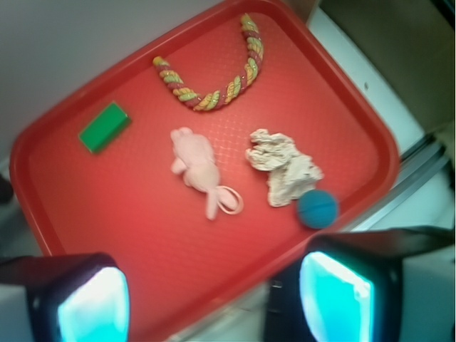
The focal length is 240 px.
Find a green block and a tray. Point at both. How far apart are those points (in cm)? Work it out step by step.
Green block: at (108, 125), depth ≈ 27.2 cm
Tray: at (116, 202), depth ≈ 27.2 cm
Offset across the image ≈ 9.2 cm
Depth offset = 27.2 - 27.2 = 0.0 cm
Total distance = √(offset across the image² + depth offset²) = √(9.2² + 0.0²) = 9.2 cm
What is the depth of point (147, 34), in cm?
27.3
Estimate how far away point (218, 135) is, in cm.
27.5
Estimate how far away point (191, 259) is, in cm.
26.2
